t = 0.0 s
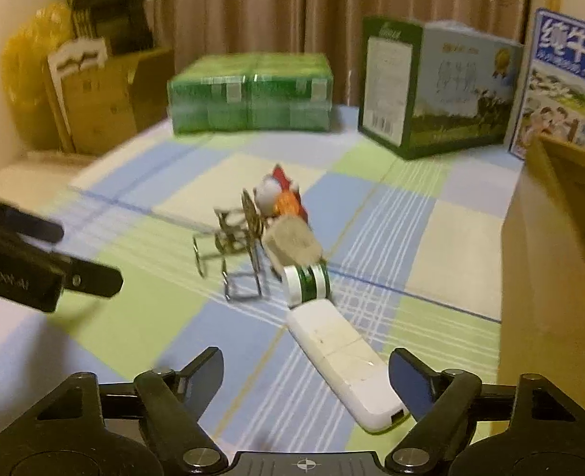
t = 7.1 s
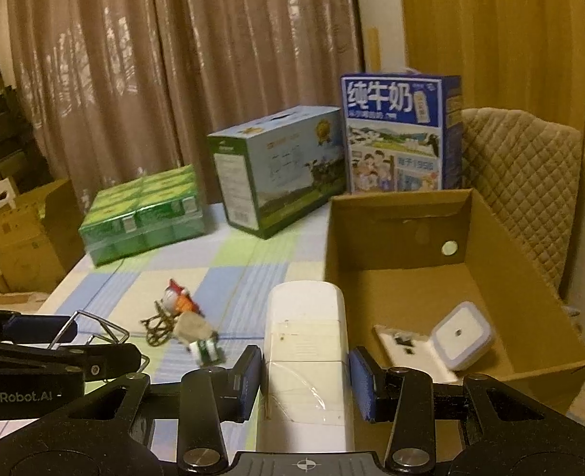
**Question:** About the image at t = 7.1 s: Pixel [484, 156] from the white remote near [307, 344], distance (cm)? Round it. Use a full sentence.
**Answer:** The estimated distance from the white remote near [307, 344] to pixel [484, 156] is 72 centimetres.

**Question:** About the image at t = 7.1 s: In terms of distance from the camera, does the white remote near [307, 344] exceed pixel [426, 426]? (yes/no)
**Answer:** Yes.

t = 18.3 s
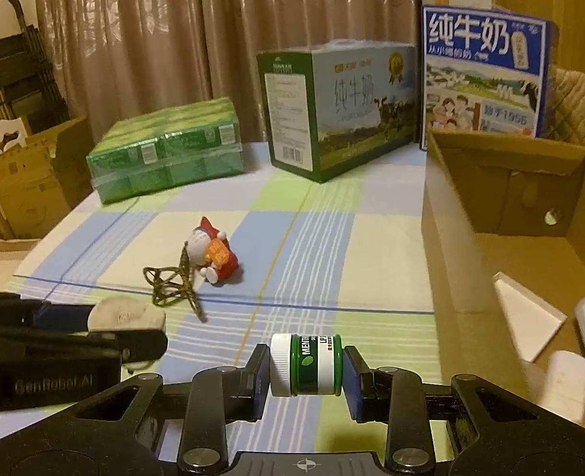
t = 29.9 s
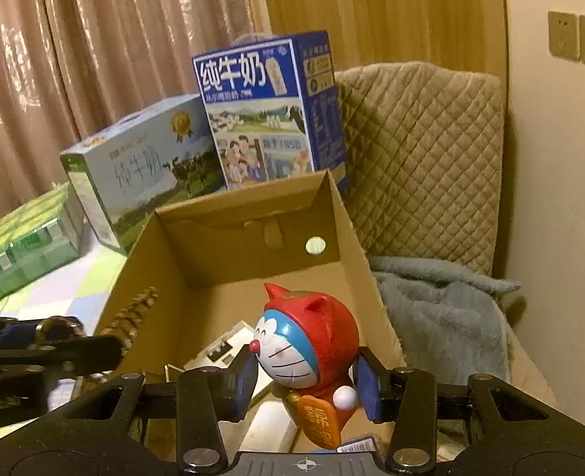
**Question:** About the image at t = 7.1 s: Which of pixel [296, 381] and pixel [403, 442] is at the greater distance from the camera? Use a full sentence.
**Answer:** Given pixel [296, 381] and pixel [403, 442], the farther one from the lens is pixel [296, 381].

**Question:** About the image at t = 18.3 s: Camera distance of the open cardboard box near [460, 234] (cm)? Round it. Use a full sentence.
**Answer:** Looking through the camera, the open cardboard box near [460, 234] is about 20 centimetres away.

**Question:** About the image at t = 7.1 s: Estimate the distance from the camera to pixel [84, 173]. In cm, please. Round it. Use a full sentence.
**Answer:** From where the picture was taken, pixel [84, 173] is about 174 centimetres away.

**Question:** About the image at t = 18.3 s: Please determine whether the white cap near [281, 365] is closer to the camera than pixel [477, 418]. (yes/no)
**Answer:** No.

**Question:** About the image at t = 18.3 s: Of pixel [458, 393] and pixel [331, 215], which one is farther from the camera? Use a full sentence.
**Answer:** Between pixel [331, 215] and pixel [458, 393], the object deeper in the scene is pixel [331, 215].

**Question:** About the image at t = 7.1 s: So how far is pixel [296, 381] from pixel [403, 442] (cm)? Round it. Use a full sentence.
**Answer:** Measured in 3D, the distance from pixel [296, 381] to pixel [403, 442] is 7 centimetres.

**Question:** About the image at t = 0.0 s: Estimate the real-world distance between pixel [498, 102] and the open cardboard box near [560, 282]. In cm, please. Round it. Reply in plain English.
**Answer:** Straight-line distance, pixel [498, 102] to the open cardboard box near [560, 282]: 49 centimetres.

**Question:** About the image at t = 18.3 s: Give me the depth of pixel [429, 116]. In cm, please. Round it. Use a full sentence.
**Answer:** From the lens, pixel [429, 116] is about 59 centimetres away.

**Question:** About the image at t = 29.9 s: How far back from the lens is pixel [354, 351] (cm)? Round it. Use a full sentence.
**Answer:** The distance between the camera and pixel [354, 351] comes out to 12 centimetres.

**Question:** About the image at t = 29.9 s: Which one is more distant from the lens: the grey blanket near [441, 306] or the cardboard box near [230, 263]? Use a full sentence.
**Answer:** Of the grey blanket near [441, 306] and the cardboard box near [230, 263], the more distant from the viewpoint is the grey blanket.

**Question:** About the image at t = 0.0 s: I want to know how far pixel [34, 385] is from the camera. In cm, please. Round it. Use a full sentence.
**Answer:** The z-distance from the camera to pixel [34, 385] is 21 centimetres.

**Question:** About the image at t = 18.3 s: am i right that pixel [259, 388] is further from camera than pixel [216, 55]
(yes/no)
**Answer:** No.

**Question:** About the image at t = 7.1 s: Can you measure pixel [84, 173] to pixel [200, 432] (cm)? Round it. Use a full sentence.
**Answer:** Measured in 3D, the distance from pixel [84, 173] to pixel [200, 432] is 207 centimetres.

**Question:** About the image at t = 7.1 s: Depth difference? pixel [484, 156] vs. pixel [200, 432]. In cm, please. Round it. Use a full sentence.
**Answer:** The front-to-back separation from pixel [200, 432] back to pixel [484, 156] is 63 centimetres.

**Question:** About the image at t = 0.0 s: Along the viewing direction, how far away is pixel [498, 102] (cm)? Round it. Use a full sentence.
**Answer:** By my estimate, pixel [498, 102] is 51 centimetres from the camera.

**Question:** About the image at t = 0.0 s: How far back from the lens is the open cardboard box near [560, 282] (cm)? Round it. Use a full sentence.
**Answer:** The open cardboard box near [560, 282] has a depth from the camera of 15 centimetres.

